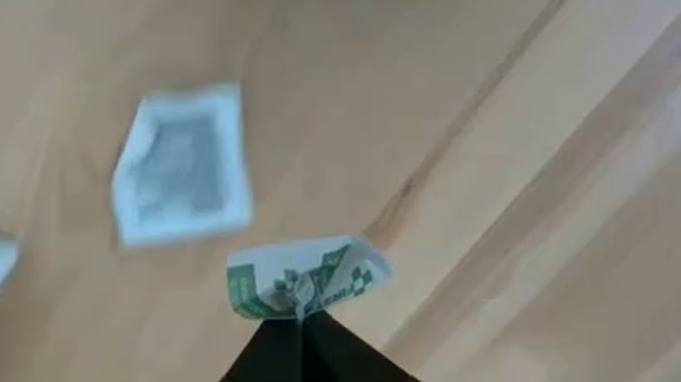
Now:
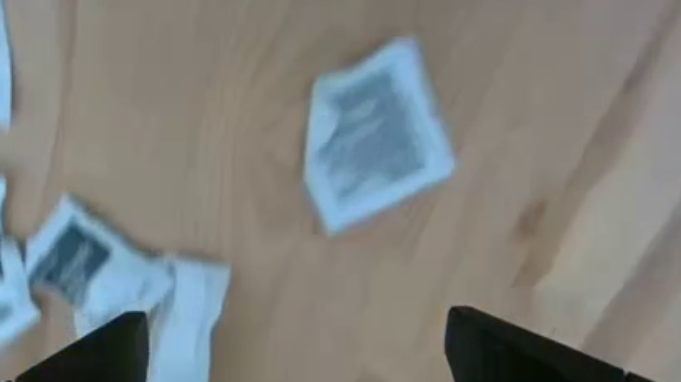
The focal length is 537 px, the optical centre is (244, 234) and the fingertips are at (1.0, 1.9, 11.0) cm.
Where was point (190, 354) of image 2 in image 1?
out of view
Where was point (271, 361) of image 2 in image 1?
[39, 356]
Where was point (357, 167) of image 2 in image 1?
[163, 191]
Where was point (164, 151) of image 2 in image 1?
out of view
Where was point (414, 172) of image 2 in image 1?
[214, 211]
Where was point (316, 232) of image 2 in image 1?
[113, 241]
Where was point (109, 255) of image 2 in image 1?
out of view
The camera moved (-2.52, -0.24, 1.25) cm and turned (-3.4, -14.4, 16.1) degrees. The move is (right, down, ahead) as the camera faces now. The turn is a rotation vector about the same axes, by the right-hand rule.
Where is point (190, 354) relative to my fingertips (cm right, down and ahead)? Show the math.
Same point in image 1: out of view, so can't triangulate
Depth by eye ≈ 22.4 cm
Right of the camera = (x − centre x) × depth ÷ focal length = (190 − 244) × 22.4 ÷ 537 = -2.3 cm
Down from the camera = (y − centre y) × depth ÷ focal length = (354 − 234) × 22.4 ÷ 537 = 5.0 cm
From the fingertips = (right, down, depth) − fingertips = (-2.3, 5.0, 22.4) − (1.0, 1.9, 11.0) = (-3.3, 3.1, 11.4) cm
Between the fingers? no
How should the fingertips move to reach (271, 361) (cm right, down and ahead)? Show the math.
Same point in image 1: (39, 356)
Lens distortion: small
With the camera's turn undone = (39, 356) rotated by (3.4, 14.4, -16.1) degrees = (217, 348)
Parallax in x = 217 − 271 = -54 px
Pixels from centre = 217 − 244 = -27 px
Depth = (focal length × move right − pixels from centre × move ahead) ÷ parallax = (537 × (-2.52) − (-27) × 1.25) ÷ (-54) = (-1353.24 − (-33.75)) ÷ (-54) = -1319.49 ÷ (-54) = 24.4 cm
Right of the camera = (x − centre x) × depth ÷ focal length = (271 − 244) × 24.4 ÷ 537 = 1.2 cm
Down from the camera = (y − centre y) × depth ÷ focal length = (361 − 234) × 24.4 ÷ 537 = 5.8 cm
From the fingertips = (right, down, depth) − fingertips = (1.2, 5.8, 24.4) − (1.0, 1.9, 11.0) = (0.2, 3.9, 13.4) cm
Between the fingers? no
